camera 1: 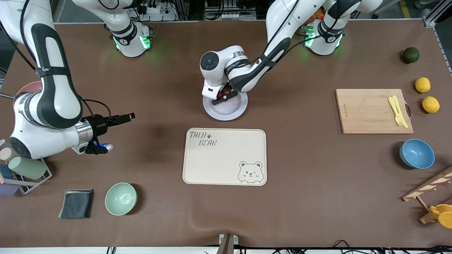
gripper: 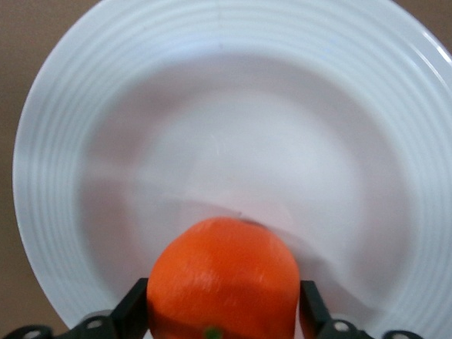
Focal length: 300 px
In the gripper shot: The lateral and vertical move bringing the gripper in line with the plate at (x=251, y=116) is 1.3 centimetres right and 9.8 centimetres up.
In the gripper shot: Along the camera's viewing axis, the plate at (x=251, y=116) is 14.3 centimetres out.
